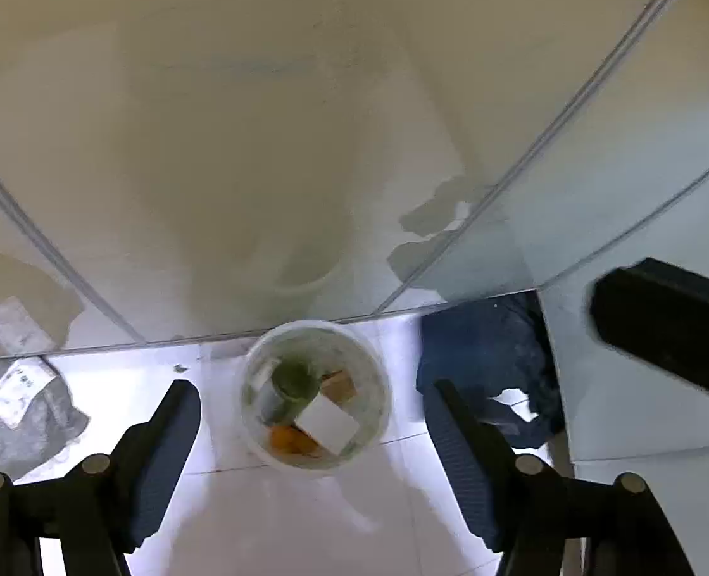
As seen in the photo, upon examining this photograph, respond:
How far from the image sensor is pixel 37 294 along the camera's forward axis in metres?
0.273

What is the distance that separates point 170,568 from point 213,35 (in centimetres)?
61.2

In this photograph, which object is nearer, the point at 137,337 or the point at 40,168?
the point at 40,168

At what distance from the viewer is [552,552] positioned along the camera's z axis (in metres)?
0.052

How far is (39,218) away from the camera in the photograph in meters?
0.181

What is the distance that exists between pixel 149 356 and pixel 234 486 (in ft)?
0.742

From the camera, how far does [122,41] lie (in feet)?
0.337

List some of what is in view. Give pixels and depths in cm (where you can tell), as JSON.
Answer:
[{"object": "dark blue cloth", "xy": [493, 367], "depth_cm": 64.1}, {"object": "frosted glass wall", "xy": [281, 101]}, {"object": "white bucket", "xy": [316, 395], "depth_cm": 45.5}, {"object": "white label", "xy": [24, 405], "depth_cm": 38.3}, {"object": "white tiled floor", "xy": [332, 563], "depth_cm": 47.0}]

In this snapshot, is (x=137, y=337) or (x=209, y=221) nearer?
(x=209, y=221)

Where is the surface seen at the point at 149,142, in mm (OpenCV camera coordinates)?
(-98, -71, 160)

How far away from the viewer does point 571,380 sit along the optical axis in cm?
60.7

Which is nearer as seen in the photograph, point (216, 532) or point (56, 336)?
point (56, 336)

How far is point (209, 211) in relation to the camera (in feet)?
0.776

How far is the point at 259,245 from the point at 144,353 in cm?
33.5

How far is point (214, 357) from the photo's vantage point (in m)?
0.533

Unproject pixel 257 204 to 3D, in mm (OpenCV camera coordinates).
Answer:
(-62, -54, 243)

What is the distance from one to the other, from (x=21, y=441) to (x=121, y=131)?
51.9 centimetres

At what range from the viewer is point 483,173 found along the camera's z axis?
10.41 inches
